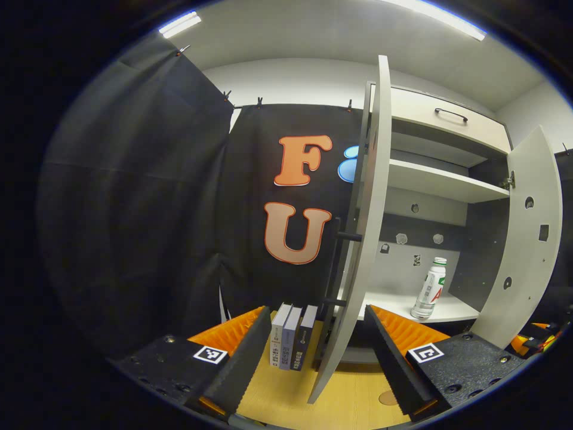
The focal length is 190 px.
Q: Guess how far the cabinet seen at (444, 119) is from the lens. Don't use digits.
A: thirty-five centimetres
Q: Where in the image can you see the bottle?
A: (430, 288)
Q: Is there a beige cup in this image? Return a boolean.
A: false
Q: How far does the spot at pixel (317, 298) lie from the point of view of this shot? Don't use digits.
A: eighty-five centimetres
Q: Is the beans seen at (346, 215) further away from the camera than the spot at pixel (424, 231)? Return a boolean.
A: can't see any beans
